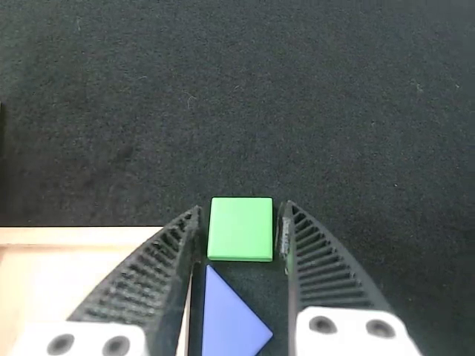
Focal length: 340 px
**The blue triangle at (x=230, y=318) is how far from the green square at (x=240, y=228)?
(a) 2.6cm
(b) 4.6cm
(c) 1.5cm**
b

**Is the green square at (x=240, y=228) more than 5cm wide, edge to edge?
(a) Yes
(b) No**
b

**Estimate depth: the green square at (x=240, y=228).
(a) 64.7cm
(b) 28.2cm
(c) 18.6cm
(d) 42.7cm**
c

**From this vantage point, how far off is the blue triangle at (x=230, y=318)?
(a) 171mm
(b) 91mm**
a

